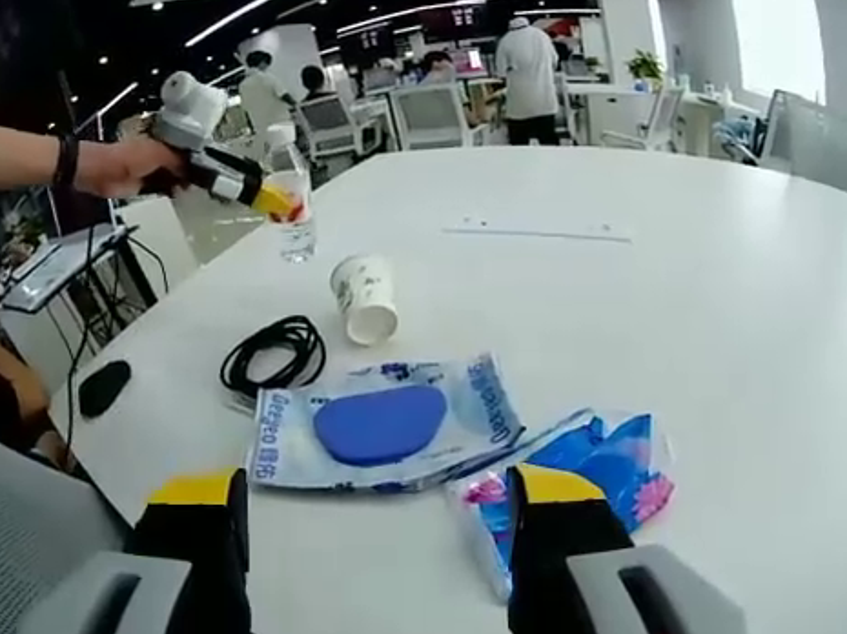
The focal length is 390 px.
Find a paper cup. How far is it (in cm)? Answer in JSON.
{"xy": [359, 279], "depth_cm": 39.0}
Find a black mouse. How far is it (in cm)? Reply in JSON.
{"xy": [104, 383], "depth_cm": 42.2}
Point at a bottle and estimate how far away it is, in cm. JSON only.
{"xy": [286, 168], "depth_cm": 40.4}
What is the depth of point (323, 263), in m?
0.590
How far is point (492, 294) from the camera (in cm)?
41.9
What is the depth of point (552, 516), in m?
0.074
